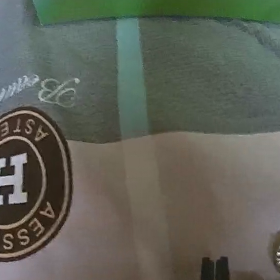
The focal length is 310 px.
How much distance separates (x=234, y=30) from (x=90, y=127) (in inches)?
4.37

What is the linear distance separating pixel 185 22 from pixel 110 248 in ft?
0.484

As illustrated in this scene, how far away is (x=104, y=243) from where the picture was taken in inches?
5.36

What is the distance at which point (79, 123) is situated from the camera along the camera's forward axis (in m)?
0.166

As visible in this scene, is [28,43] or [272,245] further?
[28,43]

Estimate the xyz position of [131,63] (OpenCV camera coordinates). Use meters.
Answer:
(-0.006, -0.046, 0.183)

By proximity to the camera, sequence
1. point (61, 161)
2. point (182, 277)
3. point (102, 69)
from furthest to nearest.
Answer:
point (102, 69)
point (61, 161)
point (182, 277)

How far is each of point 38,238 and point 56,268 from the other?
1.7 centimetres

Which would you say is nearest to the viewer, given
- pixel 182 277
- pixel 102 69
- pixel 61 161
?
pixel 182 277

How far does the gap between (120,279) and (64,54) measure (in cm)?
13.7

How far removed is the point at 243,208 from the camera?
137mm

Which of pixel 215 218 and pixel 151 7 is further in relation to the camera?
pixel 151 7

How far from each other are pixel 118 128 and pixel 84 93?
0.032 meters

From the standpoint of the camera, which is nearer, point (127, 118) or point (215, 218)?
point (215, 218)

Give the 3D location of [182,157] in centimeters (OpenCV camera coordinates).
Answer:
(2.1, 0.8, 15.2)

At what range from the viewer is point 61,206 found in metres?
0.146

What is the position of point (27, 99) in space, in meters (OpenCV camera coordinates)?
(-0.068, -0.026, 0.177)

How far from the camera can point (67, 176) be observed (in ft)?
0.501

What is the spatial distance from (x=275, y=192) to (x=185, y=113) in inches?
2.42

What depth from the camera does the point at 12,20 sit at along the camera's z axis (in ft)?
0.705

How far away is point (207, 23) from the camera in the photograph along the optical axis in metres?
0.195

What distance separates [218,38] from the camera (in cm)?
18.8

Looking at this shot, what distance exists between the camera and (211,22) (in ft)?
0.642
